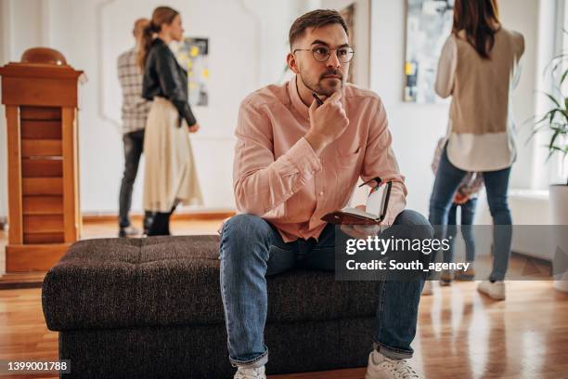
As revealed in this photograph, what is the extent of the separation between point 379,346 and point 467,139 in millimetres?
1235

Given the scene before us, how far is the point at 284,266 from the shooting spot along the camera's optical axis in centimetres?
155

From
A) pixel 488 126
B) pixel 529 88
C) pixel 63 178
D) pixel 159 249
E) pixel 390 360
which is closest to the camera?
pixel 390 360

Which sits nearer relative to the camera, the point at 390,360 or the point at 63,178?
the point at 390,360

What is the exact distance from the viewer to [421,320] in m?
2.16

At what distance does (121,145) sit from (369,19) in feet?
8.42

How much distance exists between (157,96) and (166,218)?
757 millimetres

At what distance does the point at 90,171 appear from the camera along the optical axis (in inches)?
192

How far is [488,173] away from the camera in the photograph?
8.04 feet

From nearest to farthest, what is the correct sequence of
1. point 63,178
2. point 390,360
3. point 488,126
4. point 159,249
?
point 390,360, point 159,249, point 488,126, point 63,178

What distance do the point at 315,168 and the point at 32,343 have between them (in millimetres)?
1166

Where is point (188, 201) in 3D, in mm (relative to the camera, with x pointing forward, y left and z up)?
(3514, 594, -72)

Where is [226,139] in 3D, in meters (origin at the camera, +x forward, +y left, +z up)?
(5.14, 0.52, 0.45)

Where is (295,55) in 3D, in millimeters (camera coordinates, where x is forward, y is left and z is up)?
(1534, -32, 366)

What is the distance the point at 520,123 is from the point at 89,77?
342 centimetres

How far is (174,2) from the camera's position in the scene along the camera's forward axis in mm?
4922

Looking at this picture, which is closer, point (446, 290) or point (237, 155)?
point (237, 155)

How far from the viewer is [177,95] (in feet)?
11.1

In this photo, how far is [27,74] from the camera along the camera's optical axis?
2.74m

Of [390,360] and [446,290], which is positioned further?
[446,290]

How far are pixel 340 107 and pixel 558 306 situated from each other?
158 centimetres

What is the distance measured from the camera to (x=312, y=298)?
157 cm

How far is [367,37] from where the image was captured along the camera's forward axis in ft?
11.1
